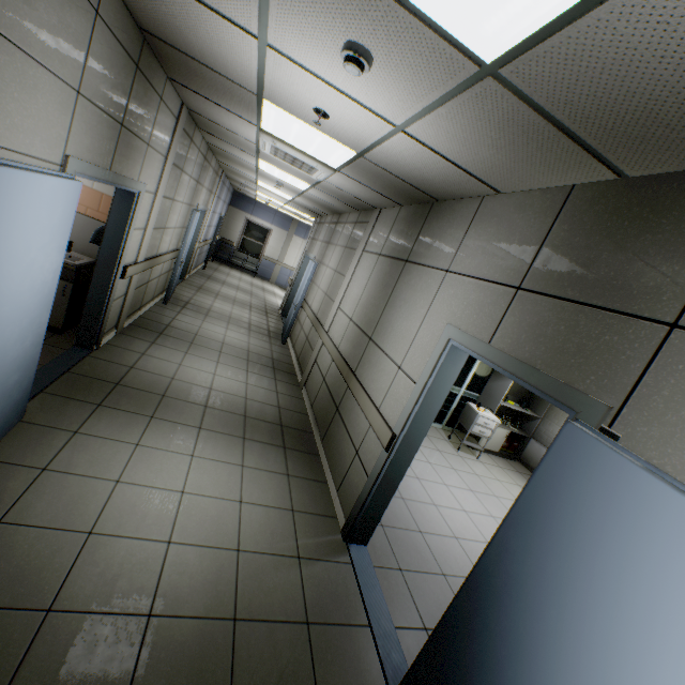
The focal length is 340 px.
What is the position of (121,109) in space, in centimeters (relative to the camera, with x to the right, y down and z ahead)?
(-188, -198, 292)

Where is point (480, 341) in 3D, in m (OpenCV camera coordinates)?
(0.96, 0.00, 2.39)

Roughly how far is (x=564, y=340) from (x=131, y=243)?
15.7 ft

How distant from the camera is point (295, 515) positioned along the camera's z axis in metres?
3.21

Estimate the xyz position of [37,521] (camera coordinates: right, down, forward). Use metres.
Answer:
(-1.97, 1.16, 2.22)

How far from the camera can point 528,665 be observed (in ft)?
4.53

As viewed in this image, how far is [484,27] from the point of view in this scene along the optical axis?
1289 millimetres

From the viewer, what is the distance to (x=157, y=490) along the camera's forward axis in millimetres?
2826

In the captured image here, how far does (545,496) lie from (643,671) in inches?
23.4

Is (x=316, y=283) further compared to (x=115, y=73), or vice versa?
(x=316, y=283)

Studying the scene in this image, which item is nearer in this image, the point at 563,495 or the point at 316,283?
the point at 563,495

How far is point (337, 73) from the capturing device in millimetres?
2055

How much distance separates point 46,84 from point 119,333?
3.84m

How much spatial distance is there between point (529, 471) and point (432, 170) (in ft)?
21.7

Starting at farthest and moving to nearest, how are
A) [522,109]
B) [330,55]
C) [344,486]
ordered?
[344,486] → [330,55] → [522,109]

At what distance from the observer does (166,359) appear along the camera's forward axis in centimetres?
502

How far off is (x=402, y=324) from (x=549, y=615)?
8.29 ft

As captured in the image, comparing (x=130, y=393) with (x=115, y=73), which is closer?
(x=115, y=73)

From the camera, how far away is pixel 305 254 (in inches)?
414

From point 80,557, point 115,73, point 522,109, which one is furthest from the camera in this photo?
point 115,73

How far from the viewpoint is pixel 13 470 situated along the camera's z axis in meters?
2.47

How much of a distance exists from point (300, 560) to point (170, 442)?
1.70m

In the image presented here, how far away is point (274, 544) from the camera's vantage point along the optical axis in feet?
9.23
